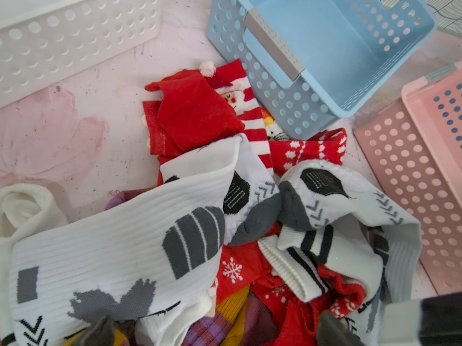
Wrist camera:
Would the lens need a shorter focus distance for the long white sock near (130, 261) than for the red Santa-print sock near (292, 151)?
Yes.
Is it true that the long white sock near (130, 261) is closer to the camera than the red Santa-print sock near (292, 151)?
Yes.
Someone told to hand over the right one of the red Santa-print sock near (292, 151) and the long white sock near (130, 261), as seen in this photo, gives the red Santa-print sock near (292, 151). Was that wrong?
No.
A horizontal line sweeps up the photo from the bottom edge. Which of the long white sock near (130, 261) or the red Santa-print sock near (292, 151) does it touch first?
The long white sock.
